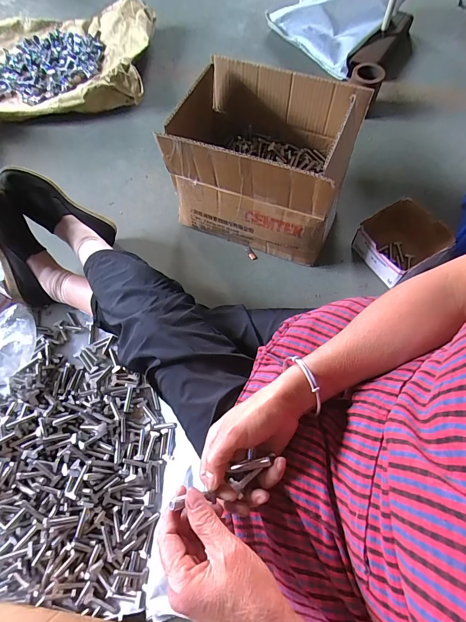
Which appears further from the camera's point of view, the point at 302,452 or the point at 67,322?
the point at 67,322

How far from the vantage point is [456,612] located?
0.501ft

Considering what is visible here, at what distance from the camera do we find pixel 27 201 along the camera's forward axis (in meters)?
0.664

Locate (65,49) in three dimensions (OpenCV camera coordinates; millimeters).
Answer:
(-552, -865, 1085)

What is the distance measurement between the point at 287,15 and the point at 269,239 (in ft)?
2.756

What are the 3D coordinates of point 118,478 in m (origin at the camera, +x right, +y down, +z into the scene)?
(-0.210, 0.305, 0.591)

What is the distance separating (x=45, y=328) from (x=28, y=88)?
0.835 metres

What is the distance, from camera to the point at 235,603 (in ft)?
0.740

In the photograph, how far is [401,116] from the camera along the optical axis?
96.0cm

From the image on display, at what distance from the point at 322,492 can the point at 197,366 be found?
0.643 feet

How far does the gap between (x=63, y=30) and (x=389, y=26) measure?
1.064 metres

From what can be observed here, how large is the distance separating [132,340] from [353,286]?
0.515 metres

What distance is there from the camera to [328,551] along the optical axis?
28.6 cm

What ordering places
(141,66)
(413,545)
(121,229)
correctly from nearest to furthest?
1. (413,545)
2. (121,229)
3. (141,66)

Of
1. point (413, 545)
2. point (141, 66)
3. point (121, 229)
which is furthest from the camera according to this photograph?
point (141, 66)

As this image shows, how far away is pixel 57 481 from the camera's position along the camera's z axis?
0.579 m

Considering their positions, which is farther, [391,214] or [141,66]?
[141,66]

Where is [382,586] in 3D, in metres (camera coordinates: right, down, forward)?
(0.114, 0.211, 0.246)

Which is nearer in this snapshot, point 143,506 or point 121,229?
point 143,506

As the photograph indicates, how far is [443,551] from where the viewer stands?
0.165 m

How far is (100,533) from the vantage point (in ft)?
1.844

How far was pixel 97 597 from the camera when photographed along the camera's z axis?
0.536 meters

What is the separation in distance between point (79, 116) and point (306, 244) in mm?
830
